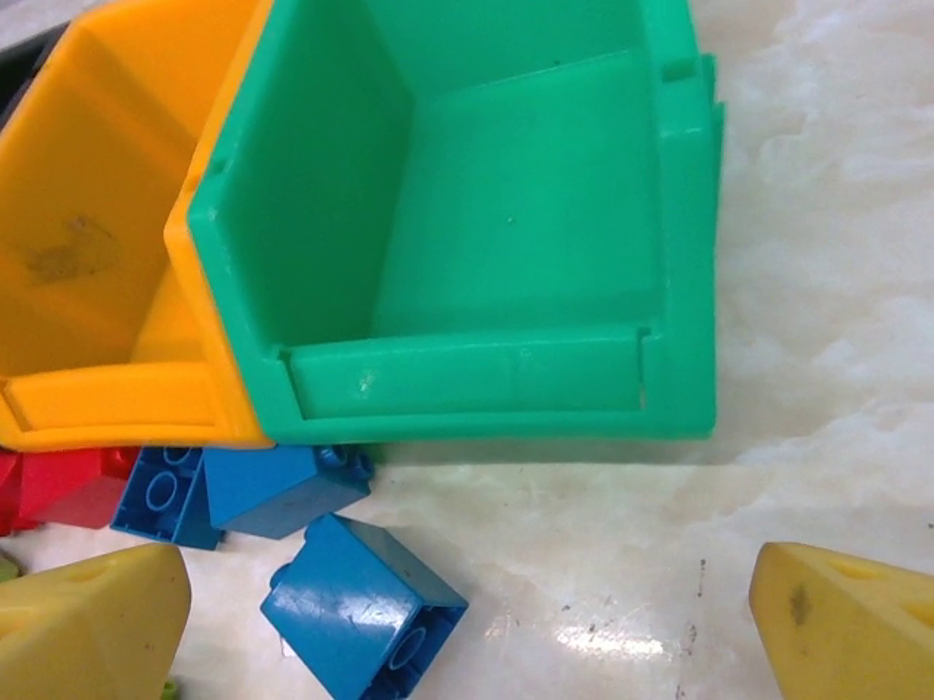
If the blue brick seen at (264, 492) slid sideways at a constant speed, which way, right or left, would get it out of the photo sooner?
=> left
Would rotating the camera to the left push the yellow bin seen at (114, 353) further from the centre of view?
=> no
